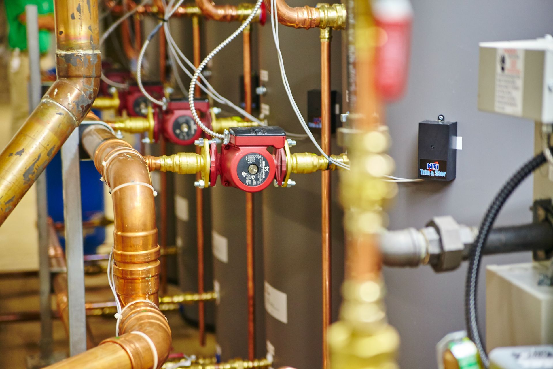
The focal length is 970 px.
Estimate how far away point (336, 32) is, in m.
1.95
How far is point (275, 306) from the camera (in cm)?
224.5
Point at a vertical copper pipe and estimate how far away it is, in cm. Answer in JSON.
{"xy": [248, 219], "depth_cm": 235.5}
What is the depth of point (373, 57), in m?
1.08
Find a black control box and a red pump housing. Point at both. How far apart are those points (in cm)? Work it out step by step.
Black control box: pixel (437, 150), depth: about 176.9 cm
Red pump housing: pixel (251, 158), depth: about 184.9 cm
Difference in the image plane: about 34.3 cm
Depth difference = 184.9 - 176.9 = 8.0 cm
Straight-line distance = sqrt(difference in the image plane^2 + depth difference^2) = sqrt(34.3^2 + 8.0^2) = 35.2 cm
